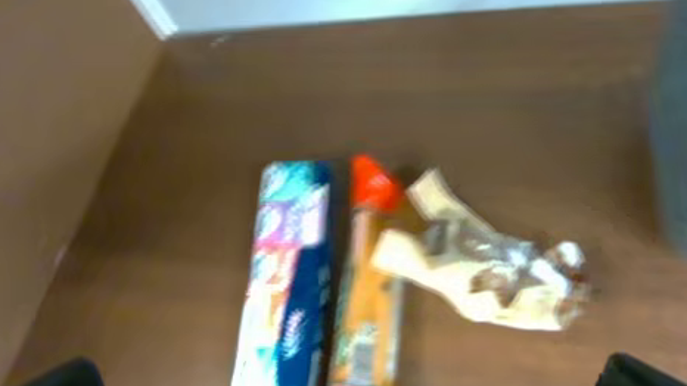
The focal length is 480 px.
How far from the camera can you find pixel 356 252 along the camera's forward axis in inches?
18.87

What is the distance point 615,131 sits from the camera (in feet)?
1.778

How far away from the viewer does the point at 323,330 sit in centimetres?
49.5

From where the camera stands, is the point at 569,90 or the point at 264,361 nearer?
the point at 264,361

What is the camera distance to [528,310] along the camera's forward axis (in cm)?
42.5

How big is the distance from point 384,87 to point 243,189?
23.7cm

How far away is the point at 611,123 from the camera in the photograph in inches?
21.63

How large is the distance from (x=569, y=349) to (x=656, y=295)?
101 millimetres

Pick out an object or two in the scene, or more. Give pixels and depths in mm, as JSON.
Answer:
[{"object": "orange pasta packet", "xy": [366, 333], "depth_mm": 444}, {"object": "tissue pack", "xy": [286, 302], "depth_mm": 483}]

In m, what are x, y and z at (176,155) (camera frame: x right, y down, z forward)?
(-0.242, -0.054, 0.709)

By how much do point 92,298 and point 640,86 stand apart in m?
0.729

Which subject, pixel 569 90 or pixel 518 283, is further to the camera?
pixel 569 90

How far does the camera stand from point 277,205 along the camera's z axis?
54.7 centimetres

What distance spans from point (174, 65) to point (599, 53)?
2.125 ft

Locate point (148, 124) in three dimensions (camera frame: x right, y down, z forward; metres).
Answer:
(-0.302, -0.105, 0.761)

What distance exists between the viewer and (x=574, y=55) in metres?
0.614

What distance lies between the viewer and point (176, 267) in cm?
60.5

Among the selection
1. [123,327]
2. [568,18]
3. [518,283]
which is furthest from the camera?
[568,18]
